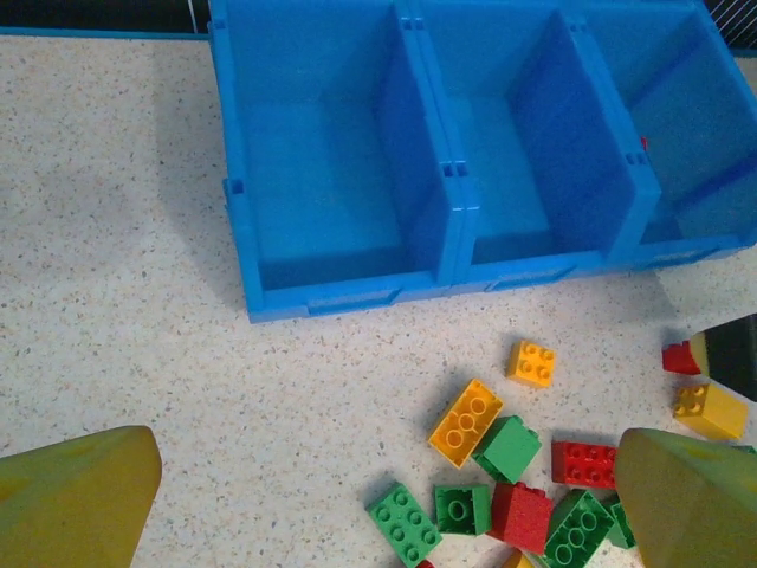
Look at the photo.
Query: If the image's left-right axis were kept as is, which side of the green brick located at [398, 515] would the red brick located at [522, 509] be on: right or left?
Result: Right.
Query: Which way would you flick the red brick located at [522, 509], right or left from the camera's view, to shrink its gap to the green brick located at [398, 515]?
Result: Left.
